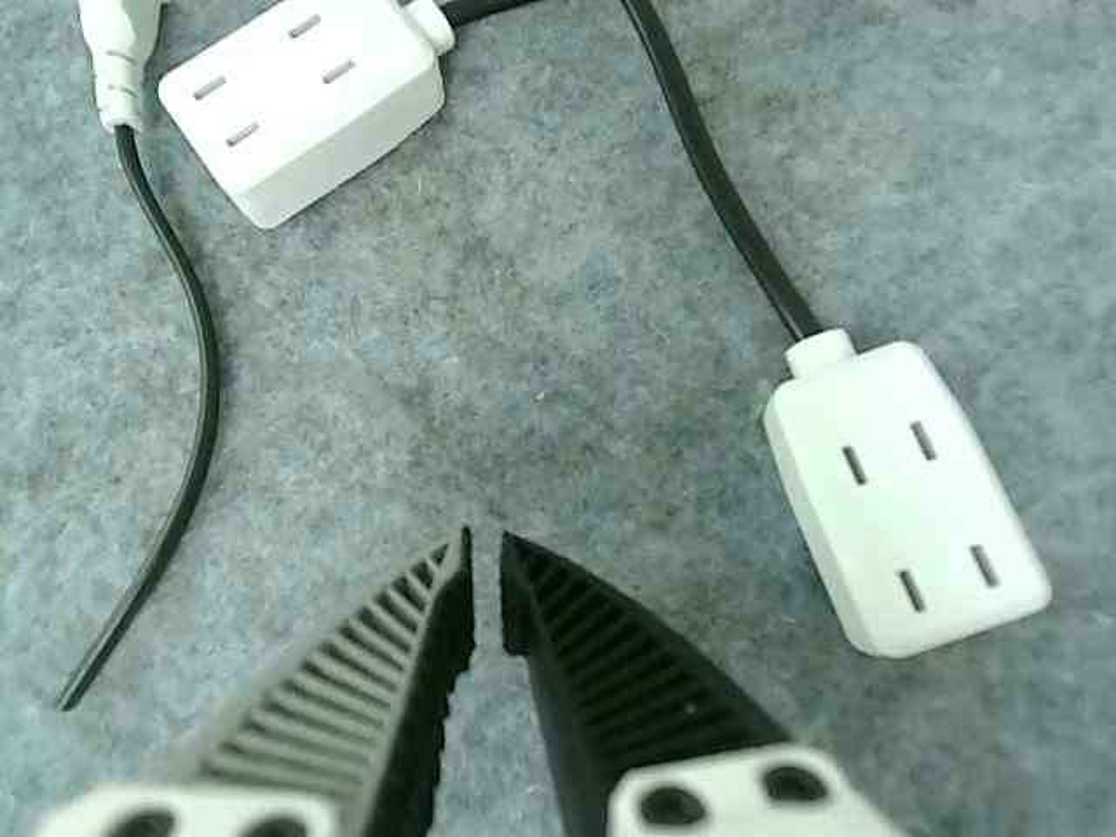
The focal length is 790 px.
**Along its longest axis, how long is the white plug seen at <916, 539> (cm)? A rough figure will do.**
6 cm.

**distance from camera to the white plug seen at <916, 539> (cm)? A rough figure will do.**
13 cm.

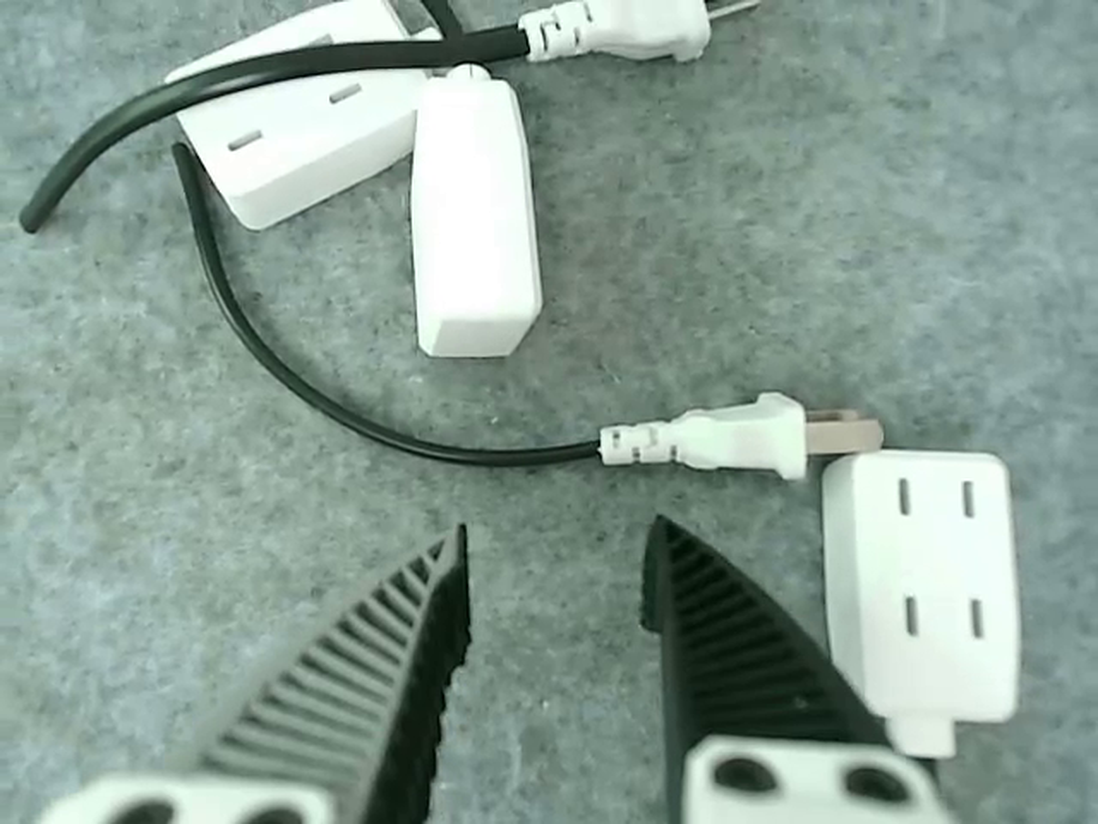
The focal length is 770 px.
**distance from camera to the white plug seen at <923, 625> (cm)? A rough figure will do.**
15 cm.

